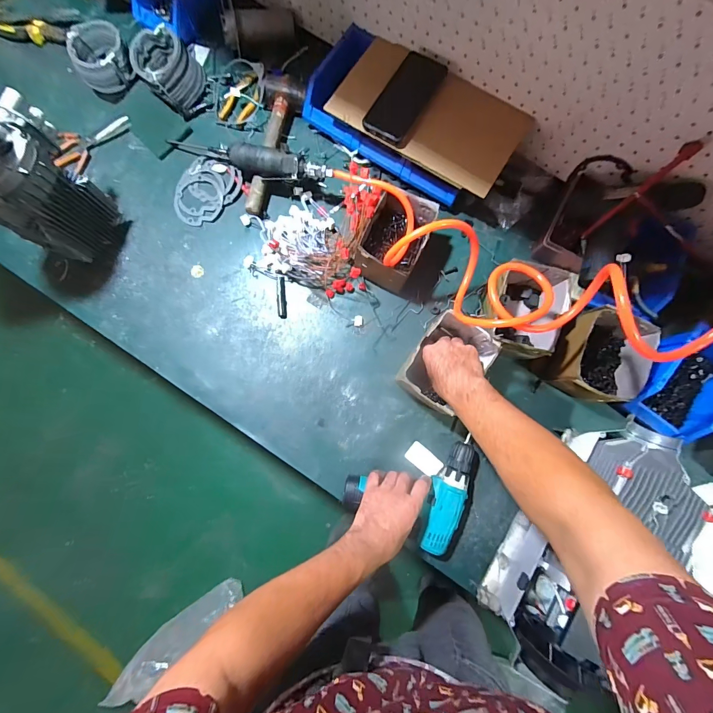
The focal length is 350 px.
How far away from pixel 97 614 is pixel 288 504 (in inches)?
31.30

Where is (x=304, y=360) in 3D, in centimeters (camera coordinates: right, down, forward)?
(-9.8, 0.8, 65.1)

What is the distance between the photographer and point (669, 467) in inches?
17.36

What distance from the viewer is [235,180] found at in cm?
68.9

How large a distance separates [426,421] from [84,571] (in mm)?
1404

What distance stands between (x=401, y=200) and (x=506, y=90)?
0.26 meters

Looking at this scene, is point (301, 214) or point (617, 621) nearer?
point (617, 621)

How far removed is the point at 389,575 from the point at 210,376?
1.01 metres

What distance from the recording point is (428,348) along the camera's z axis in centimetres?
55.6

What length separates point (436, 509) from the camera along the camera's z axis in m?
0.57

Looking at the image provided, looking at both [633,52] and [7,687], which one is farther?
[7,687]

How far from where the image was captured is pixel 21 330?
144.5 cm

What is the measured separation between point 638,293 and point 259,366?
2.267 feet

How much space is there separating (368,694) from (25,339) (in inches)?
72.30

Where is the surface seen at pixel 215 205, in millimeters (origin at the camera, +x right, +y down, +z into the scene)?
(-277, -297, 684)

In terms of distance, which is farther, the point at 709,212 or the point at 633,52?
the point at 709,212

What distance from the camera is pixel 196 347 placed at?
661 millimetres

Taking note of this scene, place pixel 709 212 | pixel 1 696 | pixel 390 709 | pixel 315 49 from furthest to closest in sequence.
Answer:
pixel 1 696 > pixel 315 49 > pixel 709 212 > pixel 390 709

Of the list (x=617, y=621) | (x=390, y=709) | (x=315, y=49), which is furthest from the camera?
(x=315, y=49)

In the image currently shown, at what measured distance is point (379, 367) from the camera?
647 millimetres

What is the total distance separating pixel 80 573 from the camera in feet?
4.02

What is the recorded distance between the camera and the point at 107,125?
0.71 meters

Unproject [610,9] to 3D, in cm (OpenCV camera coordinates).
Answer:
(31.7, -43.3, 43.3)
